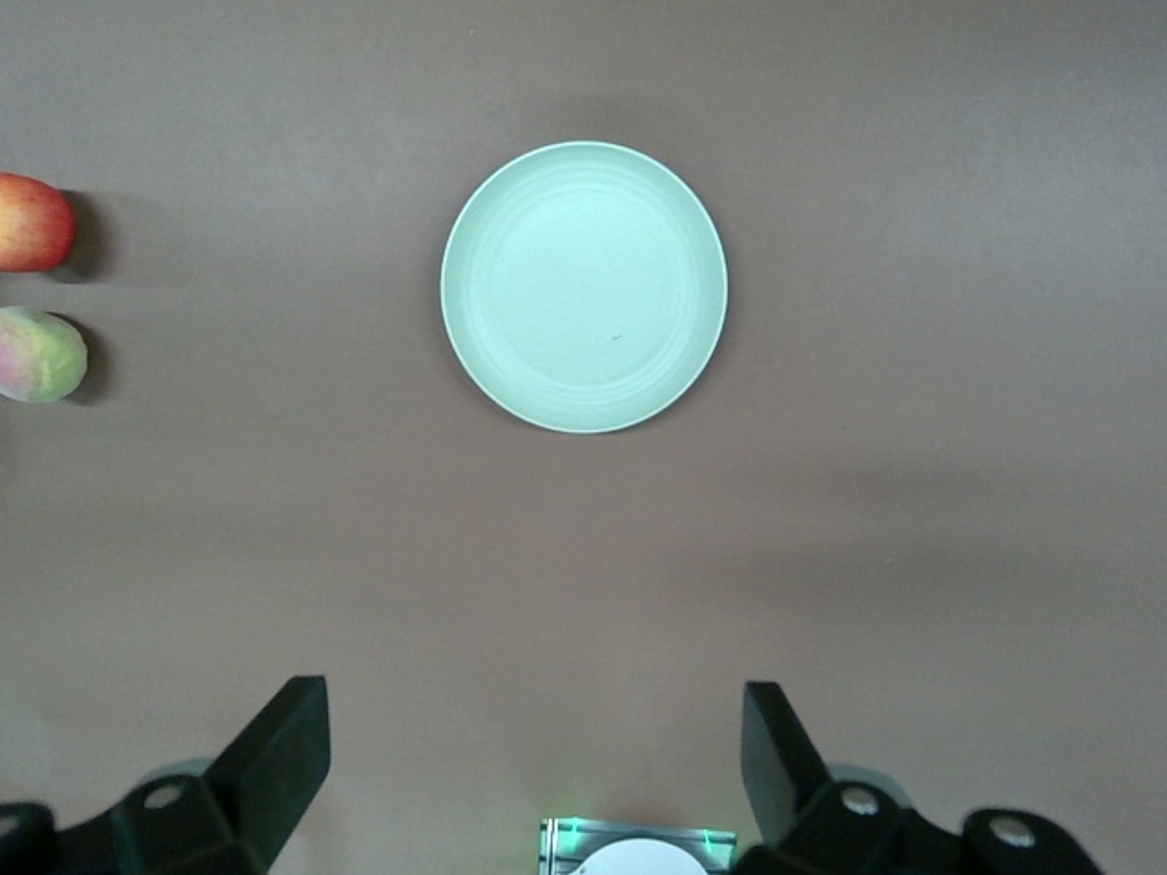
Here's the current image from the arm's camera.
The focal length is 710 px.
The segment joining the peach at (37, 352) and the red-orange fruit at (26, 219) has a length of 101 mm.
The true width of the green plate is 228 mm.
